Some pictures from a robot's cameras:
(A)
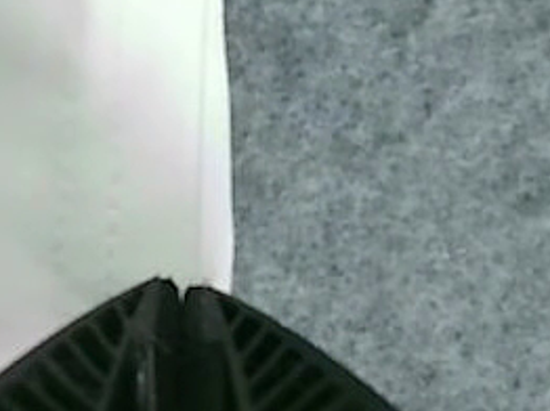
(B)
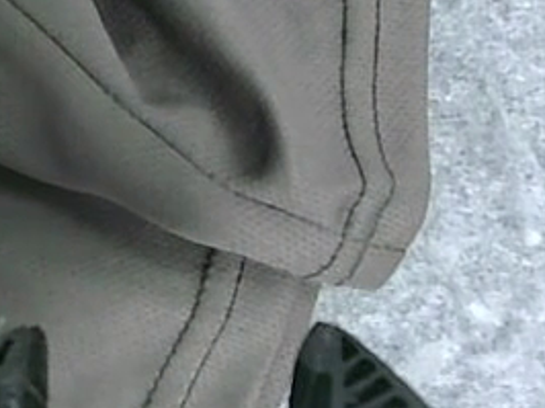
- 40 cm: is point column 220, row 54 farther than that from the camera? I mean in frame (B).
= No.
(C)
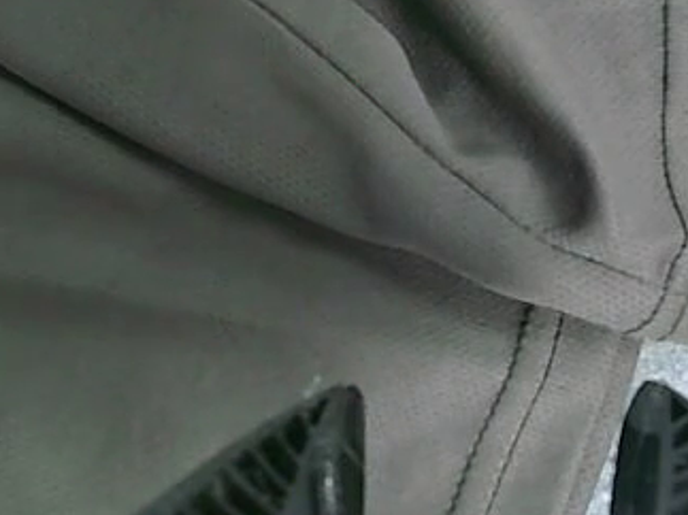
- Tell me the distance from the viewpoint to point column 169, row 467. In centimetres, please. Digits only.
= 16.5
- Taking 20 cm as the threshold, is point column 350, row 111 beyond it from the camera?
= No.
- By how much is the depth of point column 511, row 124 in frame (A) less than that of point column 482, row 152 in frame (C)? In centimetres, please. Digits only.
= 3.2
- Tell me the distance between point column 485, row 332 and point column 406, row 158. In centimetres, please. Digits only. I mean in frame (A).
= 2.9
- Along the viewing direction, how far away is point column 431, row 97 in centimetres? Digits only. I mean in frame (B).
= 18.8
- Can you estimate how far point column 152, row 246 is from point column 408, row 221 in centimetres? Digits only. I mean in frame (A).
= 3.7
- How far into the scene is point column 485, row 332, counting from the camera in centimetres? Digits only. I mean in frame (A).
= 14.3
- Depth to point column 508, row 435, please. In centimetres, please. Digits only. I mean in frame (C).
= 17.0
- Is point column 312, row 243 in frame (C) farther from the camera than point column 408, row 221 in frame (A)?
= Yes.
